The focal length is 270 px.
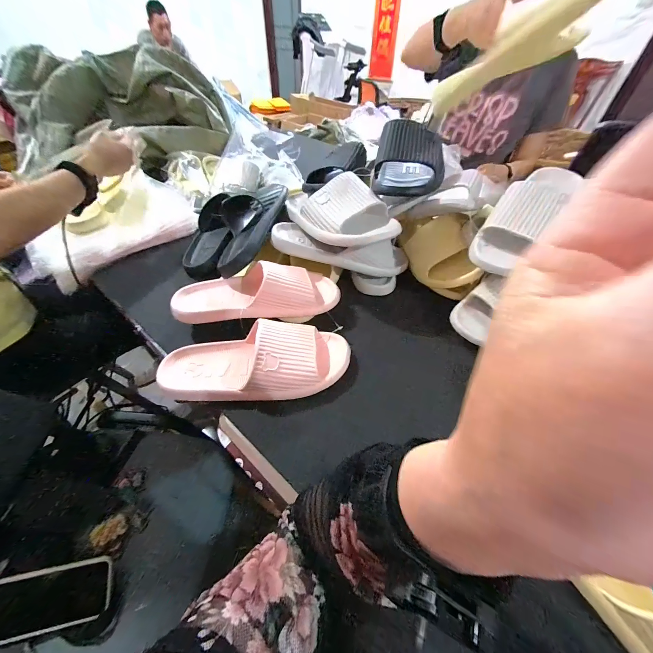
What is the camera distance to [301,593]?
0.181m

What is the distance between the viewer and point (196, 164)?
0.786 meters

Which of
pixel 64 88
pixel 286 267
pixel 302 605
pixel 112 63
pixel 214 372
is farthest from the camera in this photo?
pixel 112 63

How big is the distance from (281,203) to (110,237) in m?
0.384

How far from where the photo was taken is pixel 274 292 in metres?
0.407

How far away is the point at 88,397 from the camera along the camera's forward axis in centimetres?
67.2

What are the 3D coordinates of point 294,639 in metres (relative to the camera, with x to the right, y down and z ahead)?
(-0.020, 0.189, 0.166)

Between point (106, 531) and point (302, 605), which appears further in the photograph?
point (106, 531)

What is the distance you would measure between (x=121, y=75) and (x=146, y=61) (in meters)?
0.123

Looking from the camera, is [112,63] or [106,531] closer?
[106,531]

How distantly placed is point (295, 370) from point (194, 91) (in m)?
1.014

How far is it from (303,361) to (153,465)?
1.666 feet

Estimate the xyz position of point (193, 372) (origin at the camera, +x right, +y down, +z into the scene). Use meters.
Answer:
(-0.184, 0.063, 0.380)

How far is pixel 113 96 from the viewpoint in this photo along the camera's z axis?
0.814 m

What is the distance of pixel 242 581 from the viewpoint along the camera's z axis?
18.2 centimetres

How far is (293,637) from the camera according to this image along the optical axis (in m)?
0.166

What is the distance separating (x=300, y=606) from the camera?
0.580ft

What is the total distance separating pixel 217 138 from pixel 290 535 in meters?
1.070

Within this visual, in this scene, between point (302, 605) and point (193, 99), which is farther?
point (193, 99)

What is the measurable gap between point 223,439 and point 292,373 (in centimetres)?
12.6

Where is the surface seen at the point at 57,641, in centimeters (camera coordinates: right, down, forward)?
(-44.3, 51.7, 45.0)

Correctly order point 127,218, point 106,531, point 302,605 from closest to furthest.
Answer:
1. point 302,605
2. point 106,531
3. point 127,218

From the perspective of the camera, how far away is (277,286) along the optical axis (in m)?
0.405
